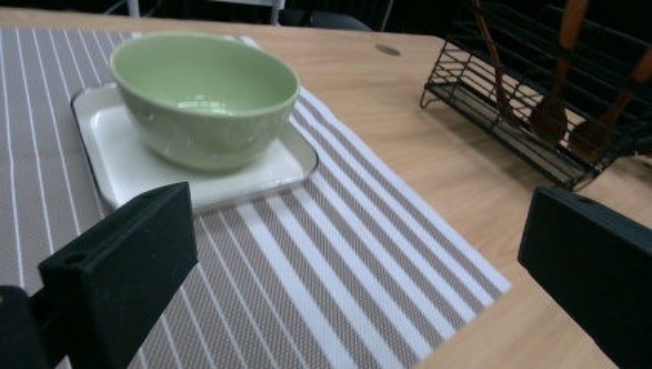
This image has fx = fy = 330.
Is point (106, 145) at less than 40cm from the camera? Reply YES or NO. YES
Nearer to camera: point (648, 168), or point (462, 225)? point (462, 225)
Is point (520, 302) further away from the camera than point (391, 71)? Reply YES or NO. NO
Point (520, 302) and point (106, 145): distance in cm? 31.6cm
